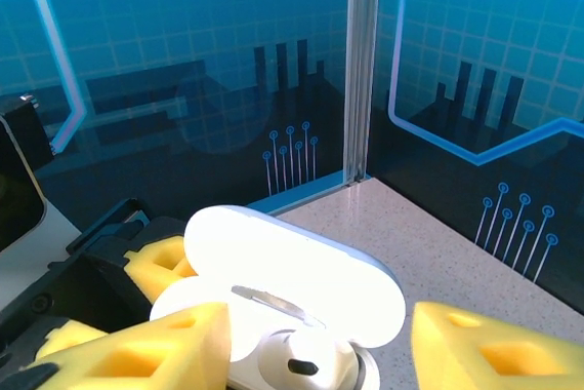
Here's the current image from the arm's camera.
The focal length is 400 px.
How should the jaws travel relative to themselves to get to the earbud @ column 298, row 365? Report lengths in cm. Just the number. Count right and up and forward as positive.
(-0.5, -1.4, -0.1)
